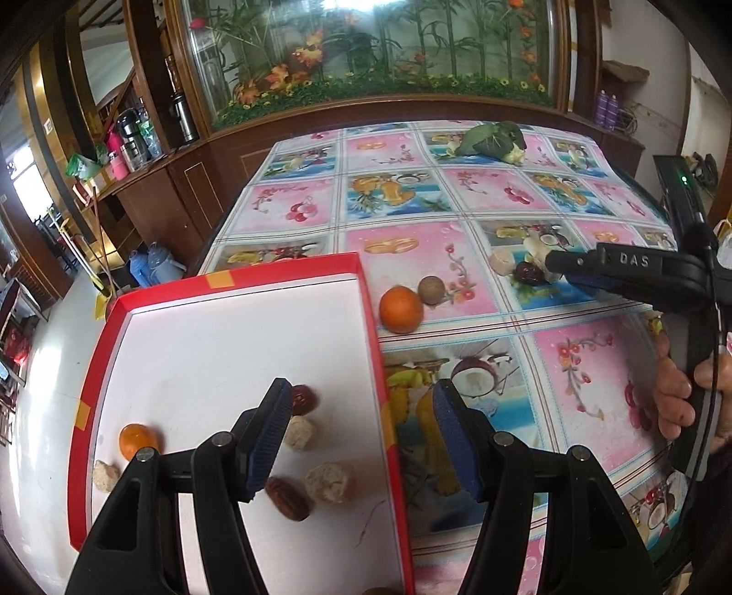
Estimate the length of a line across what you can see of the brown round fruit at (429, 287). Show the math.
Actual size ≈ 2.4 cm
Edges: (425, 277), (438, 304)
Apparent size = √((438 − 425)² + (304 − 277)²) = 30 px
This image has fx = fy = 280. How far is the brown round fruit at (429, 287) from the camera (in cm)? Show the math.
Distance from the camera = focal length × actual size ÷ apparent size = 280 × 2.4 ÷ 30 = 22.4 cm
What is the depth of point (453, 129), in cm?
44.7
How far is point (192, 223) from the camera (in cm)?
121.9
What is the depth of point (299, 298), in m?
0.227
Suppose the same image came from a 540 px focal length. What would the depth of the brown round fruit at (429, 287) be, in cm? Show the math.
Distance from the camera = focal length × actual size ÷ apparent size = 540 × 2.4 ÷ 30 = 43.2 cm
